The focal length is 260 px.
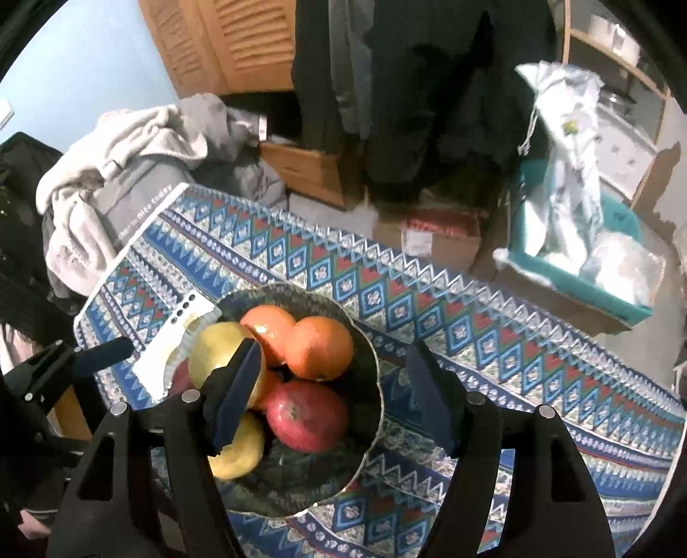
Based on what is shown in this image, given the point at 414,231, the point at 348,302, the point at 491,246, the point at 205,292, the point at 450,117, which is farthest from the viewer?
the point at 414,231

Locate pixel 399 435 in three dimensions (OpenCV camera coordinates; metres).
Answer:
(0.062, 0.144, 0.206)

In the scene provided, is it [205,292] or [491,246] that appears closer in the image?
[205,292]

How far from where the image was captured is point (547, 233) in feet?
1.14

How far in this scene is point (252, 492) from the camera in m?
0.20

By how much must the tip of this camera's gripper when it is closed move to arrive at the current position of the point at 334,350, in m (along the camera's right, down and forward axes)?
(0.001, 0.024, 0.087)

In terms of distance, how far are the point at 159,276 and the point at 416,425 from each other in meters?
0.43

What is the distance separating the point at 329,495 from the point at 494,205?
2.111 ft

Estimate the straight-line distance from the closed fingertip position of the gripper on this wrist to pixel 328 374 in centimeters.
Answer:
10.1

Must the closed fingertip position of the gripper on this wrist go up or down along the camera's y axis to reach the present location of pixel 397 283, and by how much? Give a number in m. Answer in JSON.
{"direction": "up", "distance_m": 0.031}

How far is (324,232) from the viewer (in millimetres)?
339

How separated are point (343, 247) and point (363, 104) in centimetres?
26.7

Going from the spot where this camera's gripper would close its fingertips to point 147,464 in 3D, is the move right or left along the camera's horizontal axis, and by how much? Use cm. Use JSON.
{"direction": "left", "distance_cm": 6.0}

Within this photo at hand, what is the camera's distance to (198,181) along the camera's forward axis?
0.66 m

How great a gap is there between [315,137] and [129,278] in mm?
467

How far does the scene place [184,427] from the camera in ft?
0.19

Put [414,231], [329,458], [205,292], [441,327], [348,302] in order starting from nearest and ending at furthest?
[329,458]
[441,327]
[348,302]
[205,292]
[414,231]

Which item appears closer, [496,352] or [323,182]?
[496,352]

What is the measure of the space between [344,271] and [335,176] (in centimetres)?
49.4

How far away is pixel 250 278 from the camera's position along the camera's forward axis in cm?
34.8

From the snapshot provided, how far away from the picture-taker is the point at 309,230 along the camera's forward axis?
1.124ft

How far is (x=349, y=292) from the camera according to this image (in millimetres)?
305

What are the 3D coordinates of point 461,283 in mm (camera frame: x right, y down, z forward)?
(144, 6, 270)

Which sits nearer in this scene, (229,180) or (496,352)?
(496,352)

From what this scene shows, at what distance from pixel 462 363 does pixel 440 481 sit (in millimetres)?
119

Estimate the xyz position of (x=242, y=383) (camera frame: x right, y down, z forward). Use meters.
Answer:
(-0.032, 0.038, 0.087)

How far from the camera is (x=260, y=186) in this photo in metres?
0.83
